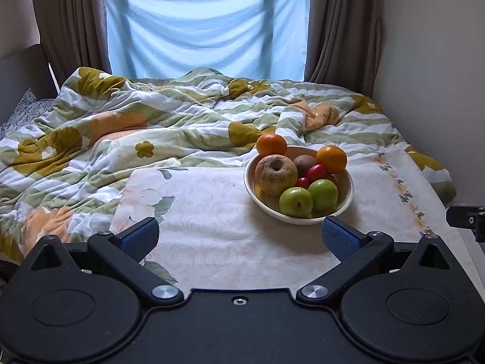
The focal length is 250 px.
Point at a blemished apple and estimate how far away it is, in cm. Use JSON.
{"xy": [295, 200], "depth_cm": 36.6}
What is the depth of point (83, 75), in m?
0.971
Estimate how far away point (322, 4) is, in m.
1.179
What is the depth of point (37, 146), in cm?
75.2
